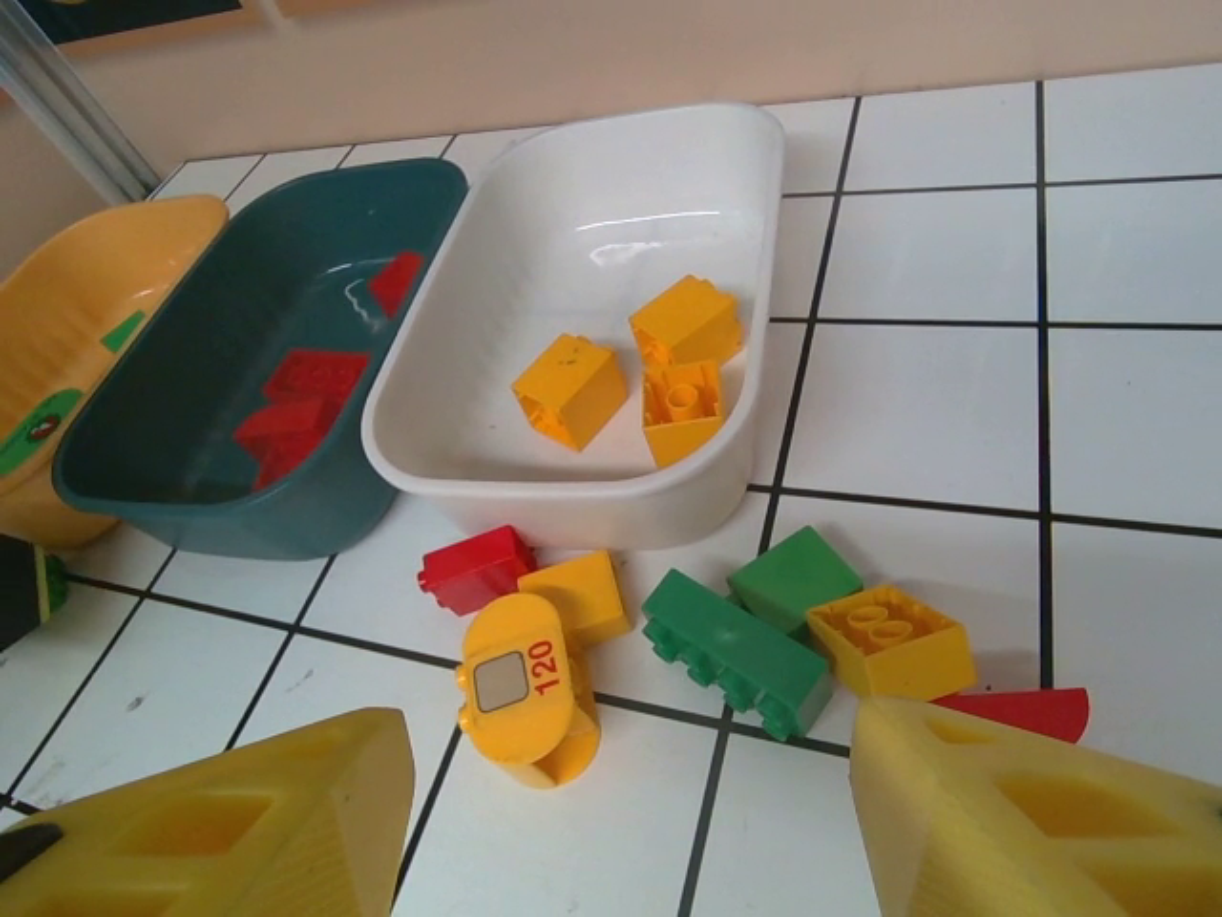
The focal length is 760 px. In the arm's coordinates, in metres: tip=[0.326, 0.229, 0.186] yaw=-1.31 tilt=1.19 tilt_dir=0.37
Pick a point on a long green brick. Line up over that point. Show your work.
Long green brick: at (736, 650)
Spot straight below the gripper: below the image
Error right in the image ≈ 0.002 m
Error up in the image ≈ 0.080 m
Image right, in the arm's axes = (cos(yaw), sin(yaw)) = (cos(-1.31), sin(-1.31)) = (0.258, -0.966)
Image up, in the arm's axes = (-sin(yaw), cos(yaw)) = (0.966, 0.258)
Move = error right × image right + error up × image up = 0.002 × (0.258, -0.966) + 0.080 × (0.966, 0.258) = (0.078, 0.019) m
New position = tip + move = (0.326, 0.229) + (0.078, 0.019) = (0.404, 0.248) m
Distance to move = √(0.078² + 0.019²) = 0.080 m
Lined up to begin with (within 0.02 m)? 0.080 ≥ 0.02, so no
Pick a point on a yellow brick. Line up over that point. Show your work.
Yellow brick: at (888, 640)
Spot straight below the gripper: below the image
Error right in the image ≈ 0.048 m
Error up in the image ≈ 0.072 m
Image right, in the arm's axes = (cos(yaw), sin(yaw)) = (cos(-1.31), sin(-1.31)) = (0.258, -0.966)
Image up, in the arm's axes = (-sin(yaw), cos(yaw)) = (0.966, 0.258)
Move = error right × image right + error up × image up = 0.048 × (0.258, -0.966) + 0.072 × (0.966, 0.258) = (0.082, -0.028) m
New position = tip + move = (0.326, 0.229) + (0.082, -0.028) = (0.408, 0.201) m
Distance to move = √(0.082² + (-0.028)²) = 0.087 m
Lined up to begin with (within 0.02 m)? 0.087 ≥ 0.02, so no
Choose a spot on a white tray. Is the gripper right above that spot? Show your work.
White tray: at (554, 507)
Spot straight below the gripper: below the image
Error right in the image ≈ -0.054 m
Error up in the image ≈ 0.134 m
Image right, in the arm's axes = (cos(yaw), sin(yaw)) = (cos(-1.31), sin(-1.31)) = (0.258, -0.966)
Image up, in the arm's axes = (-sin(yaw), cos(yaw)) = (0.966, 0.258)
Move = error right × image right + error up × image up = -0.054 × (0.258, -0.966) + 0.134 × (0.966, 0.258) = (0.116, 0.087) m
New position = tip + move = (0.326, 0.229) + (0.116, 0.087) = (0.442, 0.316) m
Distance to move = √(0.116² + 0.087²) = 0.145 m
Lined up (within 0.02 m)? 0.145 ≥ 0.02, so no
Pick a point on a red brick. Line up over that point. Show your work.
Red brick: at (478, 568)
Spot straight below the gripper: below the image
Error right in the image ≈ -0.093 m
Error up in the image ≈ 0.127 m
Image right, in the arm's axes = (cos(yaw), sin(yaw)) = (cos(-1.31), sin(-1.31)) = (0.258, -0.966)
Image up, in the arm's axes = (-sin(yaw), cos(yaw)) = (0.966, 0.258)
Move = error right × image right + error up × image up = -0.093 × (0.258, -0.966) + 0.127 × (0.966, 0.258) = (0.099, 0.123) m
New position = tip + move = (0.326, 0.229) + (0.099, 0.123) = (0.425, 0.352) m
Distance to move = √(0.099² + 0.123²) = 0.158 m
Lined up to begin with (within 0.02 m)? 0.158 ≥ 0.02, so no
